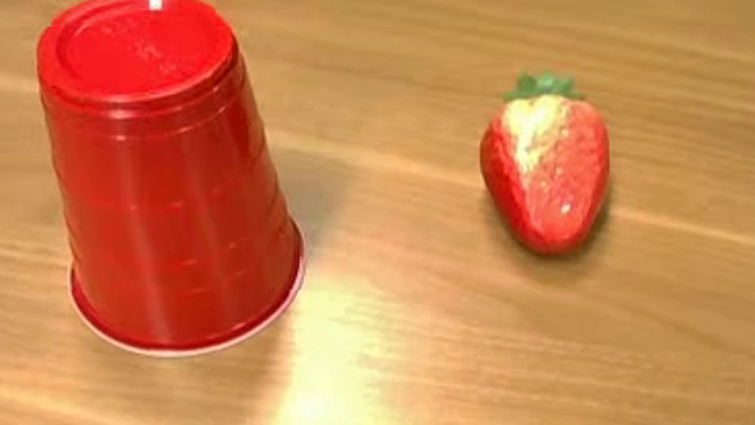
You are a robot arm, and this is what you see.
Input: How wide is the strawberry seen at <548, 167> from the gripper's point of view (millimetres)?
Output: 57 millimetres
